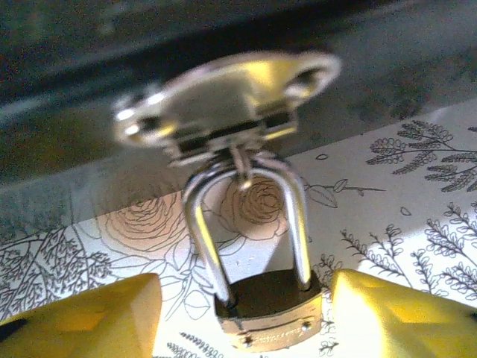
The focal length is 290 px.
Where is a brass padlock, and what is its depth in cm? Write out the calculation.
Position in the image: (269, 311)
Edge pixels: (203, 260), (307, 242)
Apparent size = √((307 − 203)² + (260 − 242)²) = 106 px
Actual size ≈ 3.0 cm
Distance from the camera = focal length × actual size ÷ apparent size = 290 × 3.0 ÷ 106 = 8.2 cm
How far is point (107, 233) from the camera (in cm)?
10.4
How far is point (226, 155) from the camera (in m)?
0.06
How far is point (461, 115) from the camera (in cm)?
11.0
